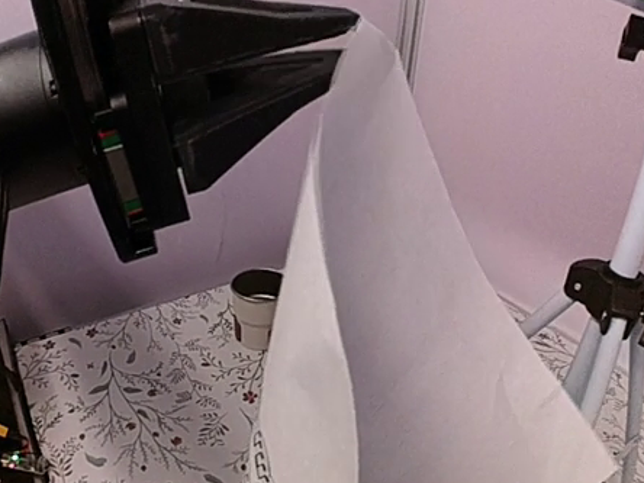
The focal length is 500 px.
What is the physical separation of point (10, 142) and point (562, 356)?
713 millimetres

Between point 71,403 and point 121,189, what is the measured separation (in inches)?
18.79

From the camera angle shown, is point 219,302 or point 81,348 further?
point 219,302

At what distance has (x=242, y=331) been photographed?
0.62 metres

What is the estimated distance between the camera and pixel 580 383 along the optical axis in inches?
10.56

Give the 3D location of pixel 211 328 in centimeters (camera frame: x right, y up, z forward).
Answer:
(-15.3, -11.8, 66.3)

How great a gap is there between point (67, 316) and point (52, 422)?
0.810 ft

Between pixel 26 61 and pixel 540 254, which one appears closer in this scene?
pixel 26 61

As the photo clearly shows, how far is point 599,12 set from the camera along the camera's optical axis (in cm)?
56.7

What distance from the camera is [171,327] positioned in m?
0.66

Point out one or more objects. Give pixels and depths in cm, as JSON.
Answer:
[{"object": "small white cup", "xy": [257, 305], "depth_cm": 58.9}]

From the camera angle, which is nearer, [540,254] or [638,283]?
[638,283]

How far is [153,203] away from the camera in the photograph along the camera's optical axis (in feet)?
0.48

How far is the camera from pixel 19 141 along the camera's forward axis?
0.12 meters

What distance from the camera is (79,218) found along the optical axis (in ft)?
2.13

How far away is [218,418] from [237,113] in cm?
44.7

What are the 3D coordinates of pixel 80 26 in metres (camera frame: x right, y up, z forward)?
(-0.062, 0.056, 0.109)

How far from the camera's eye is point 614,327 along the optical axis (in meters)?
0.24
